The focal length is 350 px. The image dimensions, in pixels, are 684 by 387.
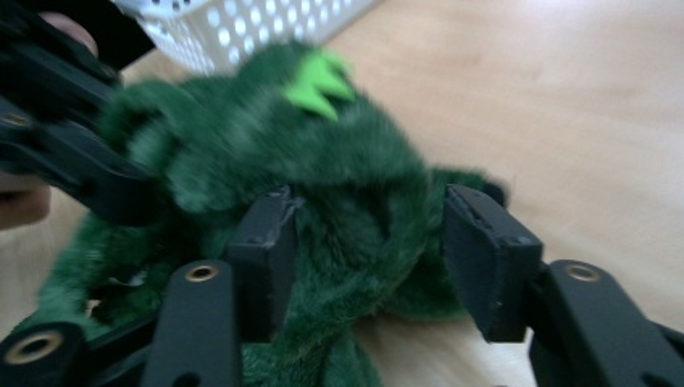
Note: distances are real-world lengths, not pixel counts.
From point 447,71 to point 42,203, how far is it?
10.16 inches

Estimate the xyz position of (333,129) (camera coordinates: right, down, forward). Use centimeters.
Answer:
(-0.3, -2.2, 12.2)

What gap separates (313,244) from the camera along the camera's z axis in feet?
0.428

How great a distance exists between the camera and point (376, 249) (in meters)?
0.129

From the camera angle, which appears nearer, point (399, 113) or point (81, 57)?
point (81, 57)

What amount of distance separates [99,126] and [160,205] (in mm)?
42

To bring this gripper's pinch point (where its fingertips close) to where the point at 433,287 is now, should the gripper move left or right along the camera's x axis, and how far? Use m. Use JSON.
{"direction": "right", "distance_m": 0.029}

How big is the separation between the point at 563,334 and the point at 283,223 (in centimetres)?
5.7

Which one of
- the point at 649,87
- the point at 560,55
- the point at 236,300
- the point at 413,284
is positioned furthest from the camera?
the point at 560,55

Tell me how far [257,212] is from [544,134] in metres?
0.168

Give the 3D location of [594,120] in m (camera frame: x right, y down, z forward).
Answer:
(0.133, -0.038, 0.183)

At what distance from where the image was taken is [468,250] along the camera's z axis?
3.26 inches

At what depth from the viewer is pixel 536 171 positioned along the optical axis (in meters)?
0.173

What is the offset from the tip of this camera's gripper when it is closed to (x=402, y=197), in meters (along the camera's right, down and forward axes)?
(0.012, -0.005, 0.006)

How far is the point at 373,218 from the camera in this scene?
5.12 inches

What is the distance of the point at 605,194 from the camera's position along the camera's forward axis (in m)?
0.156

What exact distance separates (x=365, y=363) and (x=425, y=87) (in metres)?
0.178

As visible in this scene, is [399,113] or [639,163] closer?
[639,163]

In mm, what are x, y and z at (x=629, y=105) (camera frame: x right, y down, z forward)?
(150, -46, 181)

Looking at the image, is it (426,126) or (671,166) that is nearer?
(671,166)

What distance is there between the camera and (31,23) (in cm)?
15.2

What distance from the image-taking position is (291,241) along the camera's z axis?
0.086 meters

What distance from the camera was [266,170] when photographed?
0.385ft

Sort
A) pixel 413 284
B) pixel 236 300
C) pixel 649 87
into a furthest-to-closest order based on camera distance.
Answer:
pixel 649 87 → pixel 413 284 → pixel 236 300

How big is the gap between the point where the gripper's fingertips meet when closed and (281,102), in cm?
4.9

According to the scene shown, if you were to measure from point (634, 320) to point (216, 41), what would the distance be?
27.6cm

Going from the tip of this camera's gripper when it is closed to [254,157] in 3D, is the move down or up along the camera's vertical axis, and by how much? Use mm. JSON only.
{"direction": "up", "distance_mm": 19}
